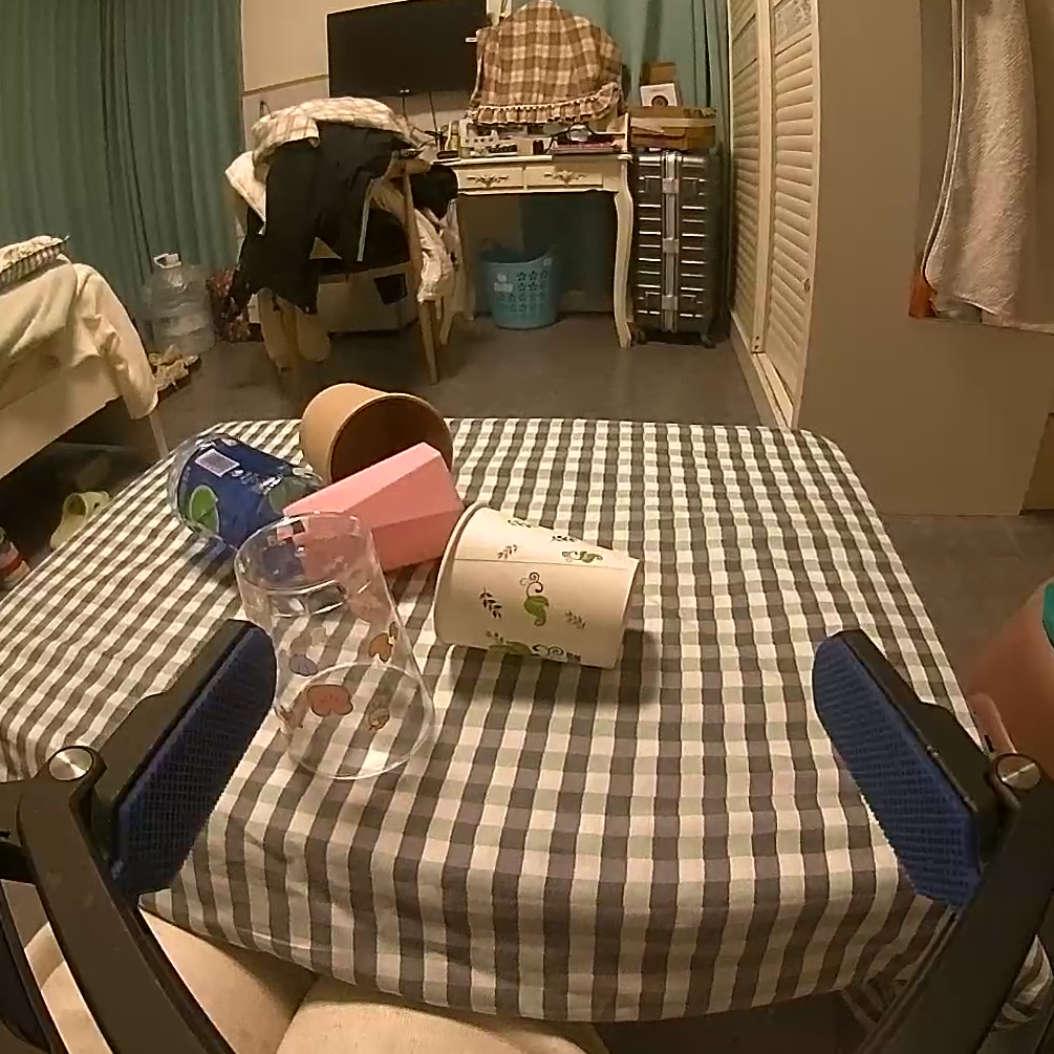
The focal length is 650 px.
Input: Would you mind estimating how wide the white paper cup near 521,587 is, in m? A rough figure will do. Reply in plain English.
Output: From the image, the width of the white paper cup near 521,587 is estimated at 0.06 meters.
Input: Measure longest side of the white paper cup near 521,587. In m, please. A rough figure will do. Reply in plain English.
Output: The length of the white paper cup near 521,587 is about 0.08 meters.
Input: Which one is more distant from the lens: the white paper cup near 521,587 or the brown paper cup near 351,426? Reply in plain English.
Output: Depth comparison of the white paper cup near 521,587 and the brown paper cup near 351,426: the farther is the brown paper cup.
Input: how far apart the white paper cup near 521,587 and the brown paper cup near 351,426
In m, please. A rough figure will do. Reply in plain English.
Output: A straight line from the white paper cup near 521,587 to the brown paper cup near 351,426 would be 0.18 meters long.
